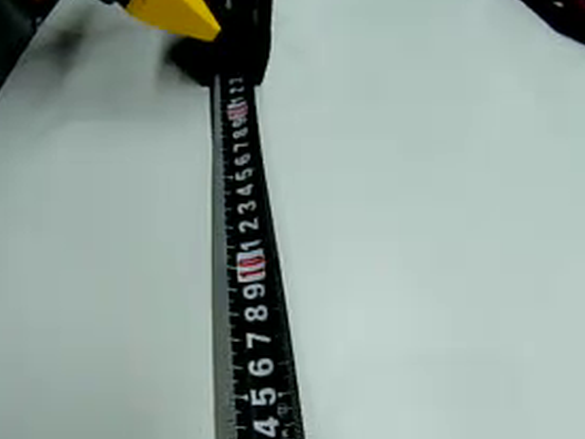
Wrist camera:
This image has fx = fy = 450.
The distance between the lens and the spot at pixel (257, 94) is 25.3 centimeters.
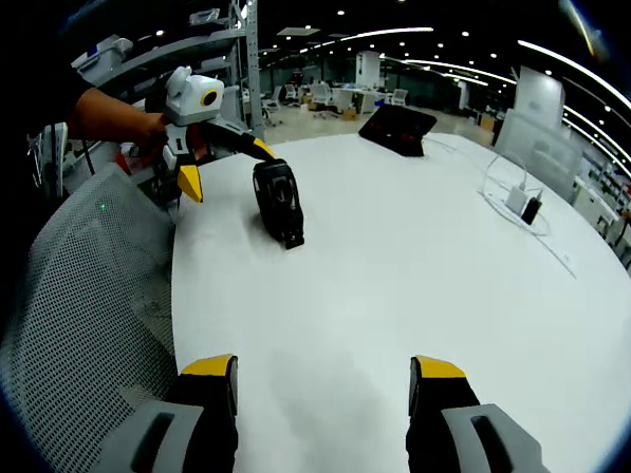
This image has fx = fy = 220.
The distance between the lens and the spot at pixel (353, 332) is 18.1 centimeters.
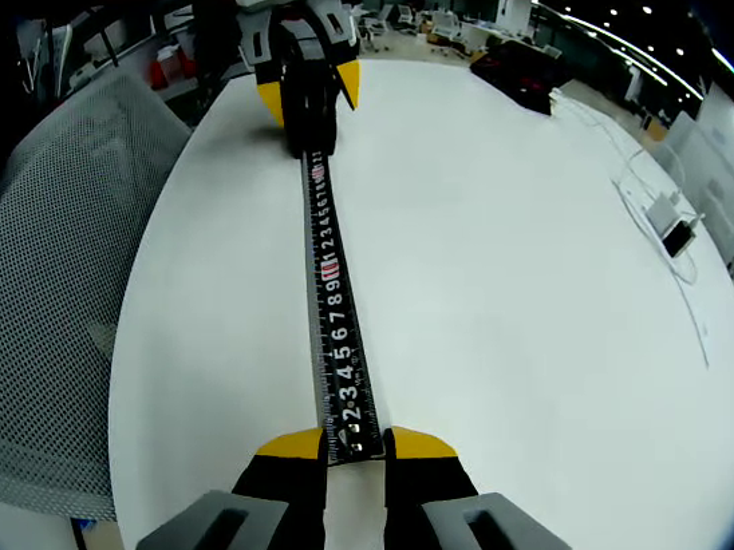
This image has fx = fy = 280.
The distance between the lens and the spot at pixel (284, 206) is 20.5 centimeters.
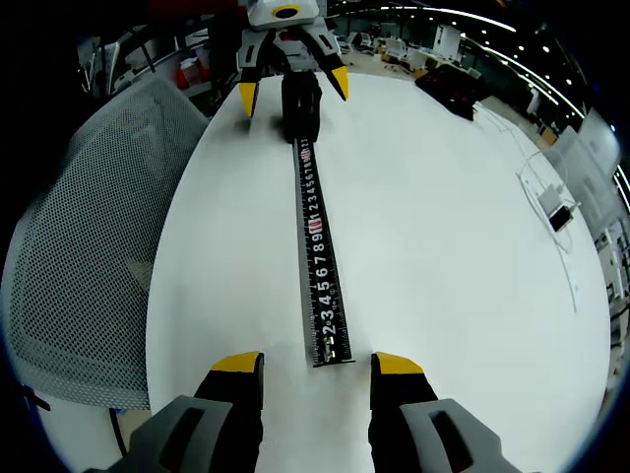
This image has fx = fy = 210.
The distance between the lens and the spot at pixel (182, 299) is 14.4 centimeters.
